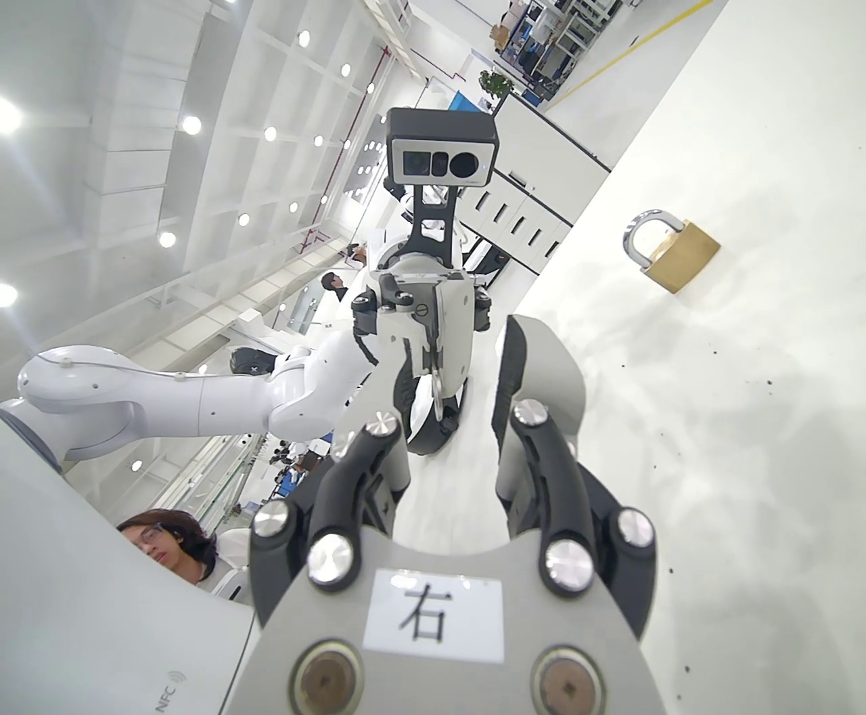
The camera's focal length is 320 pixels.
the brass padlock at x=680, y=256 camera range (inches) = 9
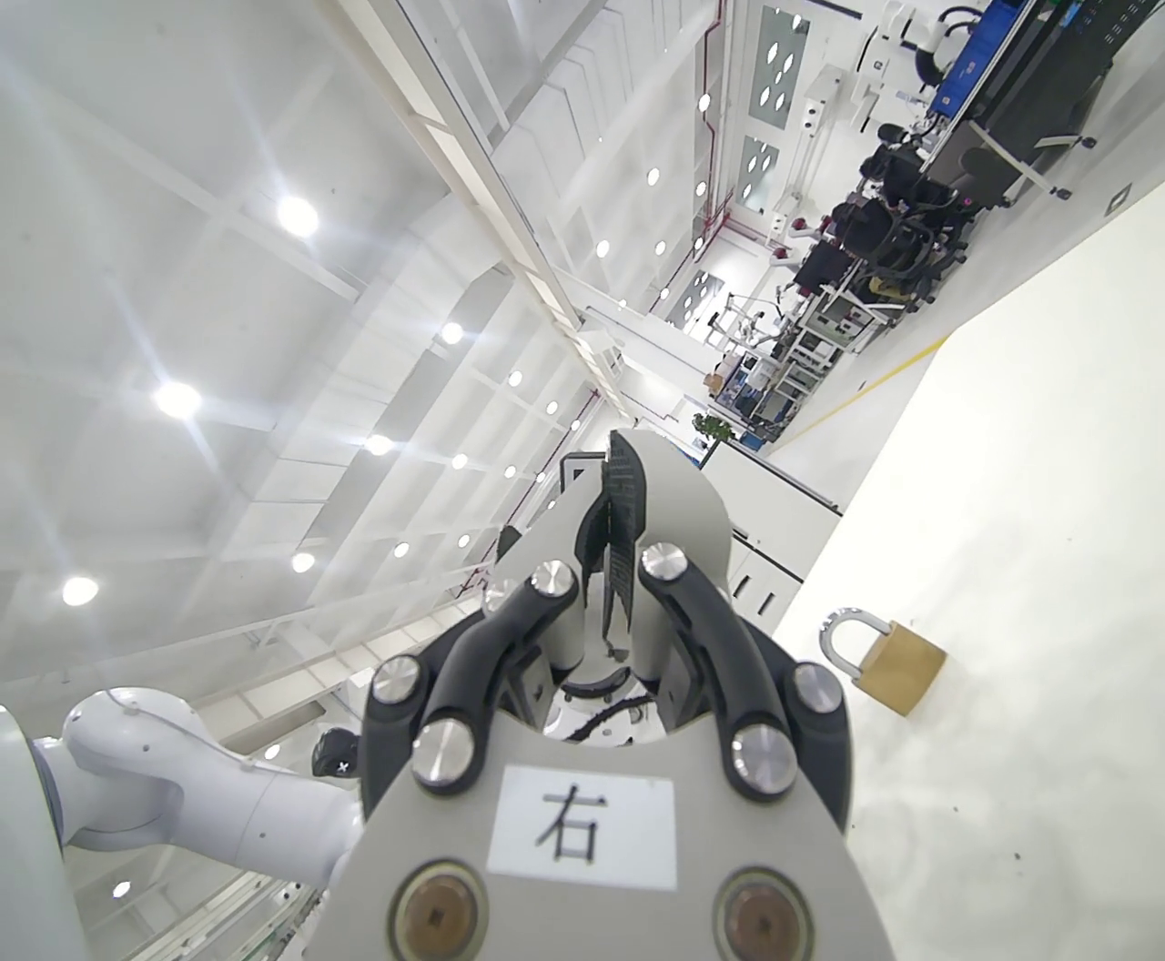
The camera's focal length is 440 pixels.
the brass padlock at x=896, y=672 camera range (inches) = 9
